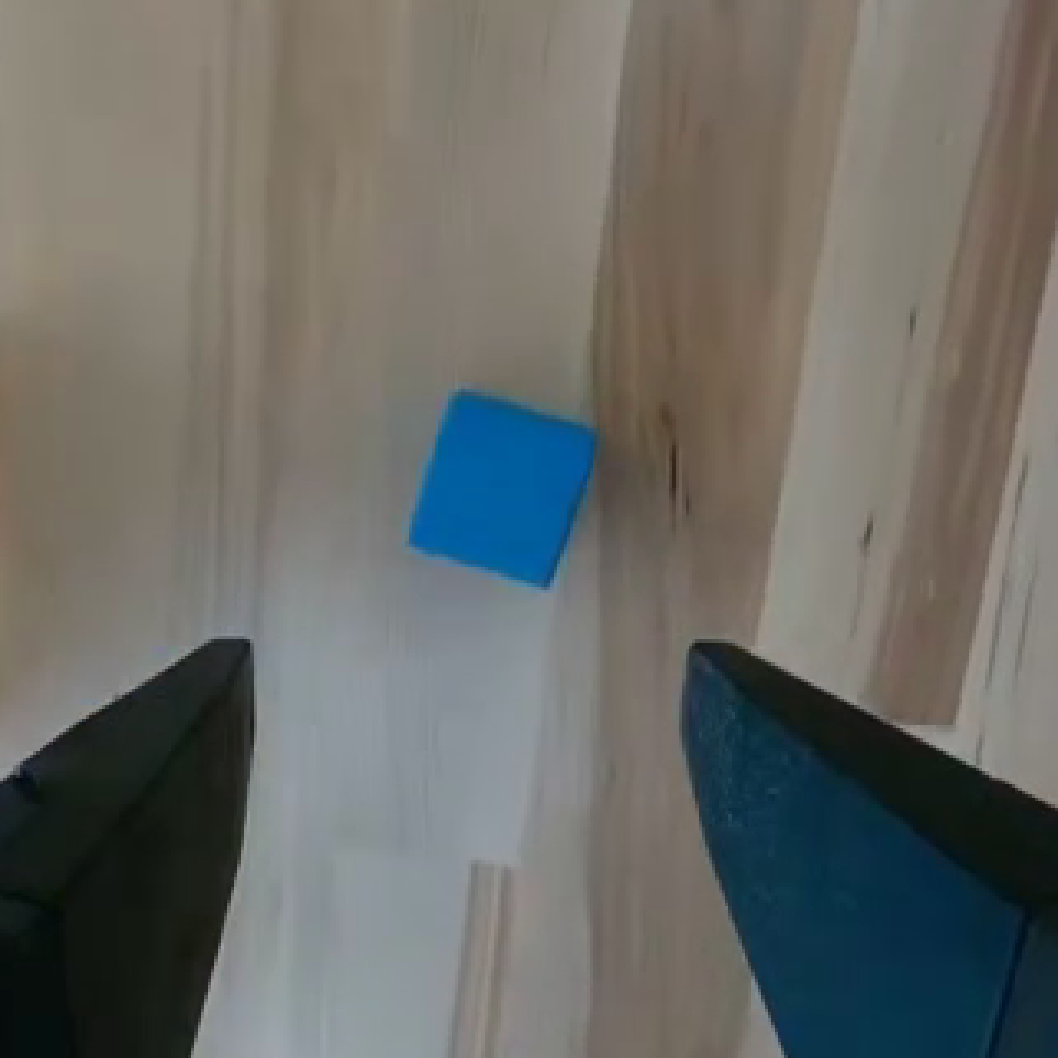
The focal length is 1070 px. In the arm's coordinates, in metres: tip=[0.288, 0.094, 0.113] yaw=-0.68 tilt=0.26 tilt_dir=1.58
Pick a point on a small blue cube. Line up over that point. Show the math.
Small blue cube: at (509, 466)
Where the gripper would land: (529, 533)
Offset right in the picture ≈ -0.004 m
Offset up in the picture ≈ 0.012 m
Picture right, in the arm's axes = (cos(yaw), sin(yaw)) = (cos(-0.68), sin(-0.68)) = (0.778, -0.629)
Picture up, in the arm's axes = (-sin(yaw), cos(yaw)) = (0.629, 0.778)
Move = offset right × picture right + offset up × picture up = -0.004 × (0.778, -0.629) + 0.012 × (0.629, 0.778) = (0.004, 0.012) m
New position = tip + move = (0.288, 0.094) + (0.004, 0.012) = (0.292, 0.106) m
Length of the move = √(0.004² + 0.012²) = 0.013 m
Already lined up (within 0.02 m)? 0.013 < 0.02, so yes
